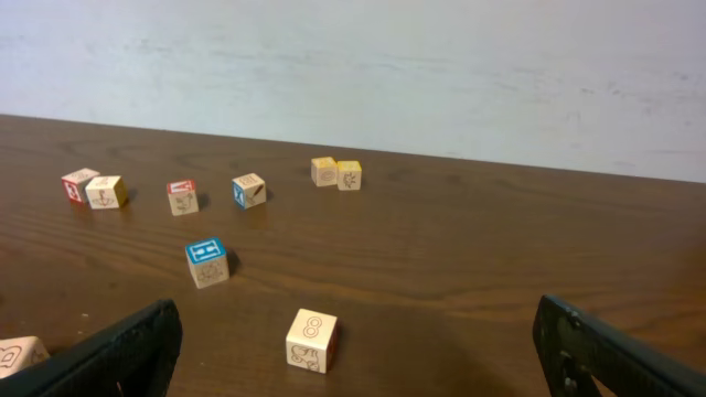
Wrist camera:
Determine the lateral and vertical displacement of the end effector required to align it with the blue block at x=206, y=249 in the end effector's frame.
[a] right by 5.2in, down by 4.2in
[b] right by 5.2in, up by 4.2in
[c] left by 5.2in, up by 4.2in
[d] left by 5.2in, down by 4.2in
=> [d]
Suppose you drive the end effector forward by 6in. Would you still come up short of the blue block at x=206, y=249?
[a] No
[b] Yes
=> [b]
